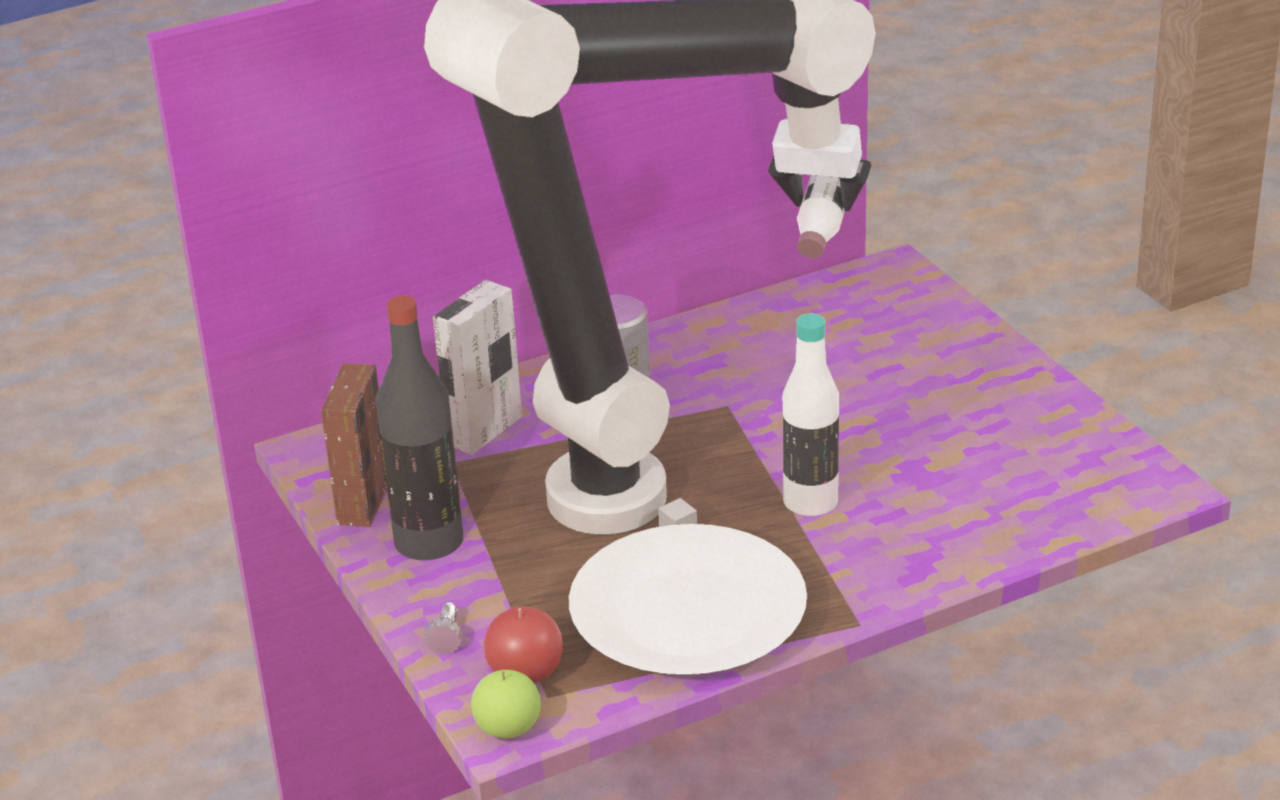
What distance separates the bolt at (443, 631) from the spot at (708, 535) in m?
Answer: 0.31 m
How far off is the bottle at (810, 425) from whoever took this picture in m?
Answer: 2.45 m
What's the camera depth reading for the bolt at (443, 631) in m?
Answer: 2.34 m
